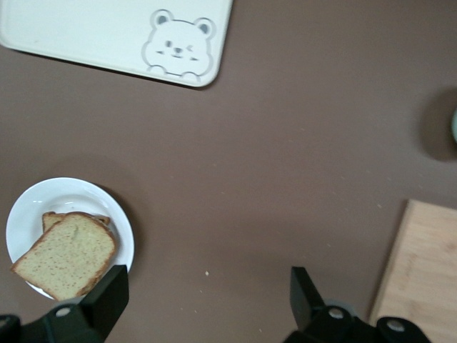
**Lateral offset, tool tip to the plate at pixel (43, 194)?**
Left: 30.7 centimetres.

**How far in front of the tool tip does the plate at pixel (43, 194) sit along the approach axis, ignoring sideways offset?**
30.8 centimetres.

